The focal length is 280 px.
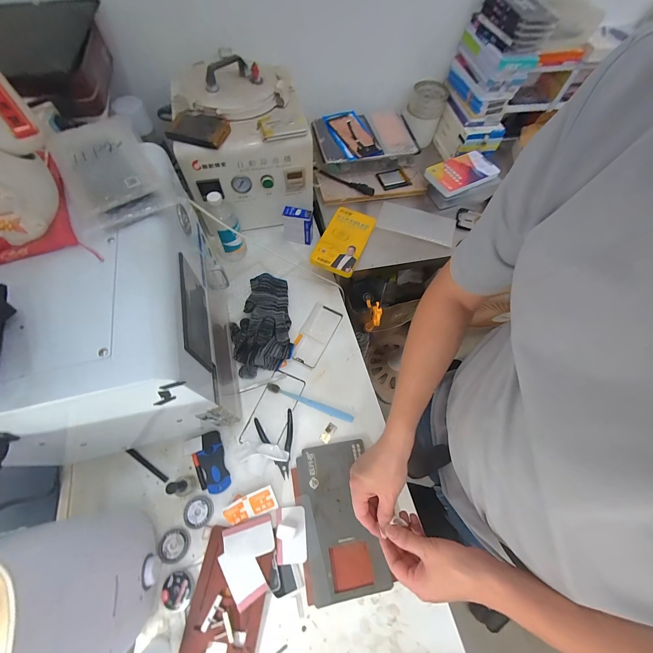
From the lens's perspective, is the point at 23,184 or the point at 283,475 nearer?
the point at 23,184

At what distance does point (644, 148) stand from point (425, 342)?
10.24 inches

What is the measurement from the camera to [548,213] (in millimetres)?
228

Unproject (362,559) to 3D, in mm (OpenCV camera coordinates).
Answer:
(59, 388, 469)

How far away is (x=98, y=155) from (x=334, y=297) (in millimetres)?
477

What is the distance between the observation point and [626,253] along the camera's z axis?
182 mm

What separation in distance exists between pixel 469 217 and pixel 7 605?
98.4 cm

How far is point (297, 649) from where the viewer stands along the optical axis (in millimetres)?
423

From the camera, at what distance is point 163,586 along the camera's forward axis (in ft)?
1.445

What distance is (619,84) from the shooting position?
0.592 ft

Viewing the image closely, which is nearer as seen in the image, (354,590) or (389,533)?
(389,533)

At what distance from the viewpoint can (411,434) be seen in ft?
1.262

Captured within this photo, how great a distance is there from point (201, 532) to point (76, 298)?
42.5 cm

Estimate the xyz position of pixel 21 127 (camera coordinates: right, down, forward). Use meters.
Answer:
(-0.297, -0.194, 0.274)

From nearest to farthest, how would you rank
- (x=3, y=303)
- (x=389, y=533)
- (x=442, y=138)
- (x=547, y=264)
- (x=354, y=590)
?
(x=547, y=264) → (x=3, y=303) → (x=389, y=533) → (x=354, y=590) → (x=442, y=138)

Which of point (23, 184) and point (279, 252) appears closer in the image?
point (23, 184)

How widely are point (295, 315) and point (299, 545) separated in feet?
1.427

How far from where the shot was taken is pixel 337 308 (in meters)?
0.680

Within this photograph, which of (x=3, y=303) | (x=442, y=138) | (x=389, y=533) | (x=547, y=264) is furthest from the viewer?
(x=442, y=138)

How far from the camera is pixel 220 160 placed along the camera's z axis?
58.3 cm

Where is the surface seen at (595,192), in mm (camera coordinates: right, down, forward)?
(182, -90, 190)

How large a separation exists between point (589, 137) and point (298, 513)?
591 mm

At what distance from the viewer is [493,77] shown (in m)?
0.653
